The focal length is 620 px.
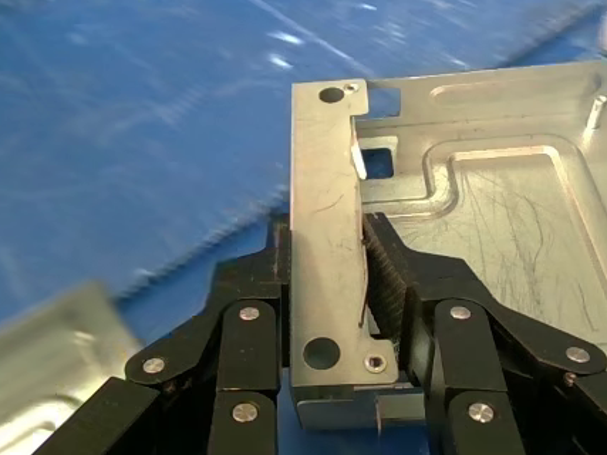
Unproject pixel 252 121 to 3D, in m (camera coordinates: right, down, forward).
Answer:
(-0.019, -0.040, 0.231)

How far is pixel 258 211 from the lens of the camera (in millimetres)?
201

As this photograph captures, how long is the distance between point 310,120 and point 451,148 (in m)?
0.05

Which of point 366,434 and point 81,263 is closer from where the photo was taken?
point 366,434

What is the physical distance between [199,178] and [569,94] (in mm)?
129

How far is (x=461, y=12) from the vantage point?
276mm

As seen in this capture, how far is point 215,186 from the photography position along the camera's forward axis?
0.685 ft

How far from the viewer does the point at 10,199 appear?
209mm

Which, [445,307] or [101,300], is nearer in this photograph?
[445,307]

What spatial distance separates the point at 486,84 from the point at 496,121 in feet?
0.05

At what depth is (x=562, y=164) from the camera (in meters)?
0.21

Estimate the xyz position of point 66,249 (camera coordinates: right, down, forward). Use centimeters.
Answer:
(-7.5, 0.7, 19.3)

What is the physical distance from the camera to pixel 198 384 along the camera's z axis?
0.356 ft

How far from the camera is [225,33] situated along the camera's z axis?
275 mm

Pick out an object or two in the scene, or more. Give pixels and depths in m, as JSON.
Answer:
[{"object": "flange", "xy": [324, 269], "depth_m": 0.157}]

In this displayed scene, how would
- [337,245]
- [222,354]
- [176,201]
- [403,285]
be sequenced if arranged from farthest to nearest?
1. [176,201]
2. [337,245]
3. [403,285]
4. [222,354]

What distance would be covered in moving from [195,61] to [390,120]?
93 mm

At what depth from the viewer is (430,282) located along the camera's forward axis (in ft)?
0.43
